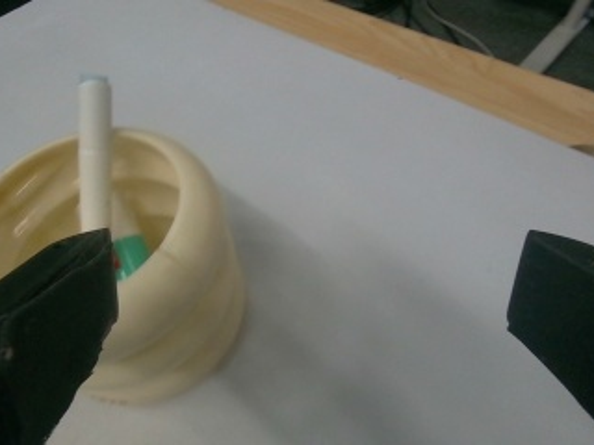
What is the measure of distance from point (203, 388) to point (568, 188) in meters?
0.25

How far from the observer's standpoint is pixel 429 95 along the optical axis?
1.044 ft

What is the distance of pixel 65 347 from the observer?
0.215ft

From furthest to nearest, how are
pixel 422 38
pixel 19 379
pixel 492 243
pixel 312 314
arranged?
pixel 422 38
pixel 492 243
pixel 312 314
pixel 19 379

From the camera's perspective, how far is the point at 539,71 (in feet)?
4.13

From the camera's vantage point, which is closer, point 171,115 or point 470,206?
point 470,206

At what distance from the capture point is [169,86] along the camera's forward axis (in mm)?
335

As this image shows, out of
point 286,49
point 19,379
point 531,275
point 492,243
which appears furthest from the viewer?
point 286,49

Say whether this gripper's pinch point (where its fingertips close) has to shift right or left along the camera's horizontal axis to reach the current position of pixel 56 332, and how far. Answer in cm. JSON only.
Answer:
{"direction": "left", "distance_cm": 4.0}

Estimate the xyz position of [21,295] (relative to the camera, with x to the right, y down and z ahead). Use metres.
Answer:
(-0.042, 0.011, 0.059)

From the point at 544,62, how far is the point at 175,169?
57.75 inches

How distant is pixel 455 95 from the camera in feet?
1.15

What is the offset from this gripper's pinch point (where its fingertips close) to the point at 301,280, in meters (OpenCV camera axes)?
(0.001, 0.027, 0.120)

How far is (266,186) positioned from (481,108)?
0.20m

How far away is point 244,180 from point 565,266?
21.9cm

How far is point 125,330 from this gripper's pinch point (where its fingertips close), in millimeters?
66

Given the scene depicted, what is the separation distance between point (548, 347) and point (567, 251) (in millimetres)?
19

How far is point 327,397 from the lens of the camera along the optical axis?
197 mm

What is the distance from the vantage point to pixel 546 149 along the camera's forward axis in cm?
28.5

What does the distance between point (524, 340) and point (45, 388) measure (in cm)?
9.1

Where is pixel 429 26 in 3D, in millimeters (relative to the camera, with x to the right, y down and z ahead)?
(475, -706, 1479)

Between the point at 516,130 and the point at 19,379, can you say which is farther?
the point at 516,130

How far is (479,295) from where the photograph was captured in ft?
0.74

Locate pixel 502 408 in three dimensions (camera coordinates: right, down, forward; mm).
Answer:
(95, 87, 194)

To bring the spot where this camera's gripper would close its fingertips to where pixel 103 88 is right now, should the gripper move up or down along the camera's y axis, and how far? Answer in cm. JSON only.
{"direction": "up", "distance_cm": 5.7}

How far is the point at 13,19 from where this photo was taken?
0.41 meters

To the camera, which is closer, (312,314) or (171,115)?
(312,314)
